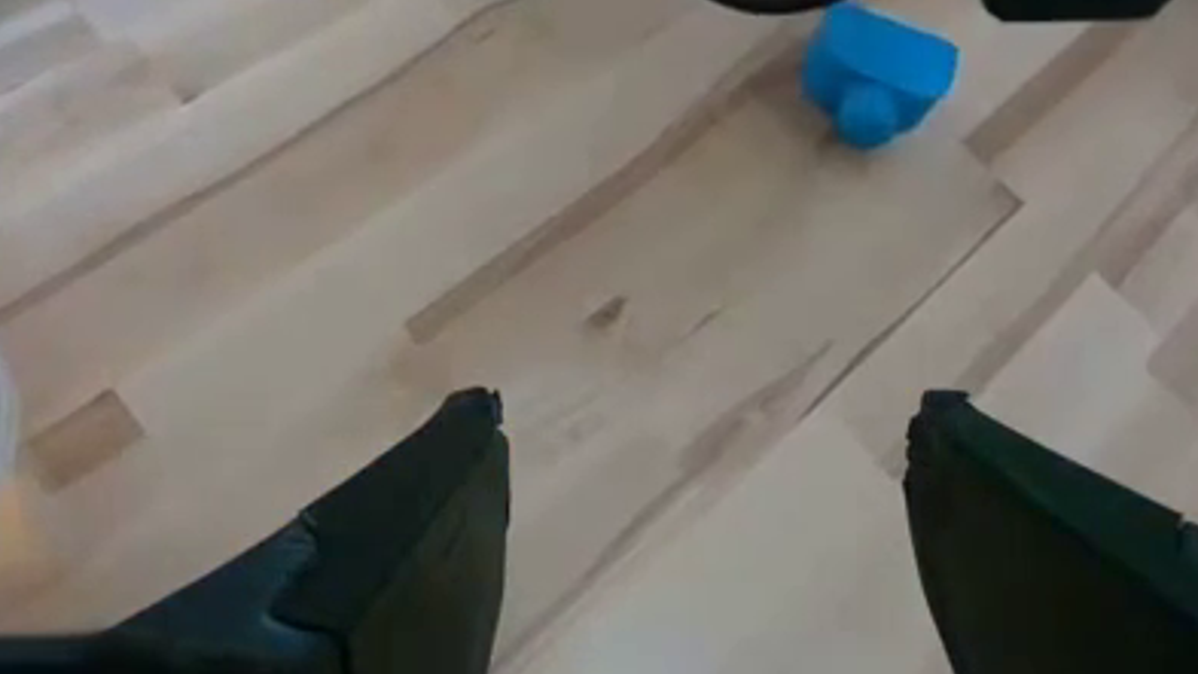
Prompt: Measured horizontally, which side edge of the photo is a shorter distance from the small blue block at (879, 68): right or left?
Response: right

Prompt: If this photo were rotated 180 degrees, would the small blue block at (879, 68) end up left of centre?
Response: yes

